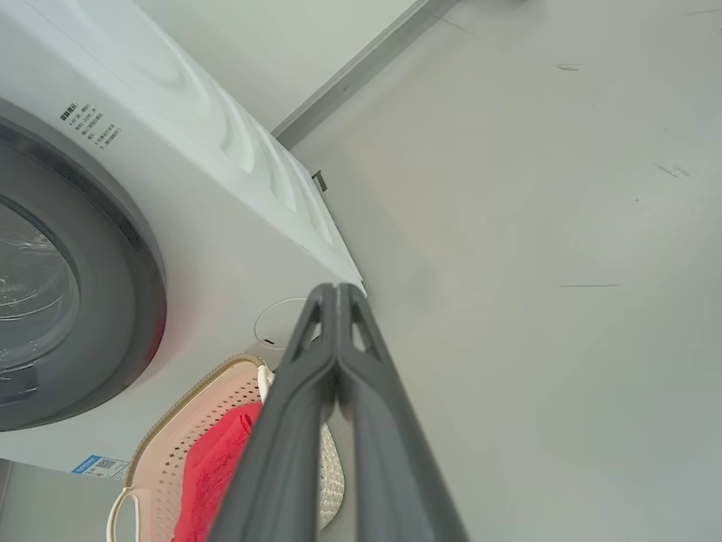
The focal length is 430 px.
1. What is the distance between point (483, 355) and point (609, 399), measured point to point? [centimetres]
13.7 centimetres
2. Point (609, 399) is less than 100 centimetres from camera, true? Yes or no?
yes
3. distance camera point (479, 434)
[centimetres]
48.5 centimetres
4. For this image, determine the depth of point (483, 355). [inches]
21.0 inches
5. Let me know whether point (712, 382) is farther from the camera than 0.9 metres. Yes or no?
no
